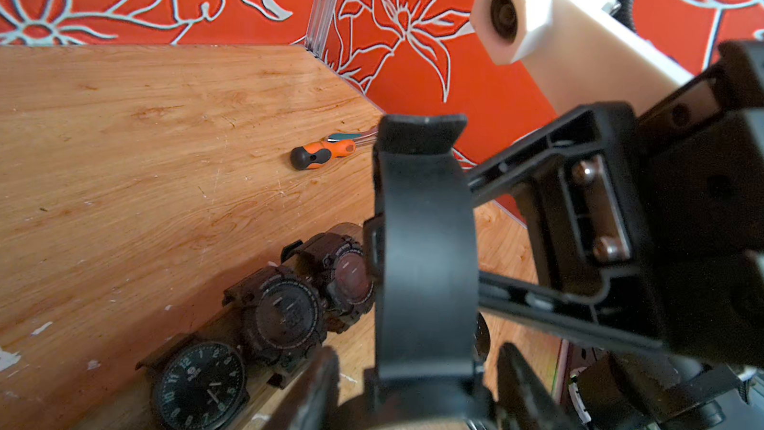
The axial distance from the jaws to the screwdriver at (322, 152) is 13 inches.
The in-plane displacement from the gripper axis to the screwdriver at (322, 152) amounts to 5 inches left and 3 inches down.
